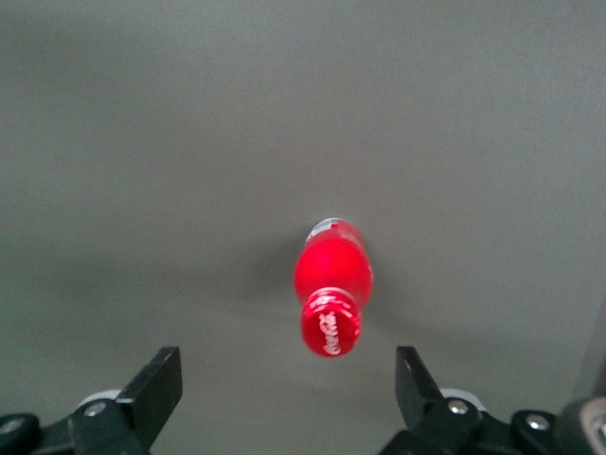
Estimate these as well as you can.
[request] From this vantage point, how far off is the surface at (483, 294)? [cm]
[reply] 34.3 cm.
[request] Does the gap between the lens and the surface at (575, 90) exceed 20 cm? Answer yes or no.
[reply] Yes.
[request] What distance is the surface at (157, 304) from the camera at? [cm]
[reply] 36.0 cm.
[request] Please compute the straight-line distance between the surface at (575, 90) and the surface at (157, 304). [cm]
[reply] 43.0 cm.
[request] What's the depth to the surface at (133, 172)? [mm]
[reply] 341 mm.
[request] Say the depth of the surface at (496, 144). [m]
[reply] 0.323 m.
